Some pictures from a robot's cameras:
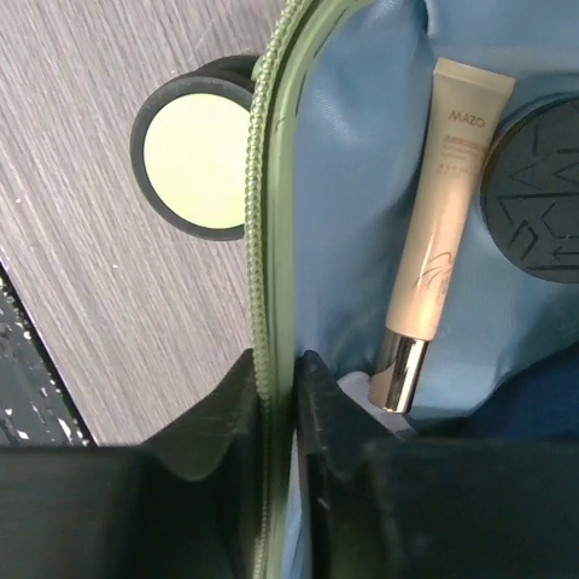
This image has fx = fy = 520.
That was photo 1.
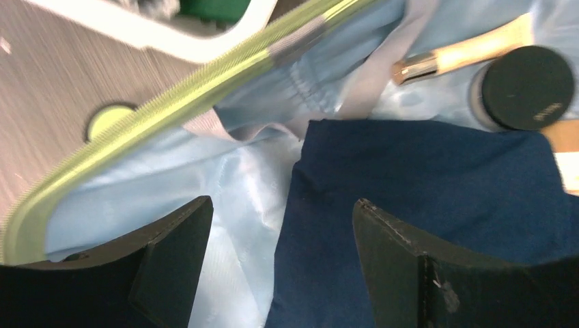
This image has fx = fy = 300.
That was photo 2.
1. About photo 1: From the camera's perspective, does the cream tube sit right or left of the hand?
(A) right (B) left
(A)
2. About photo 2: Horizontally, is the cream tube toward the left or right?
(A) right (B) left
(A)
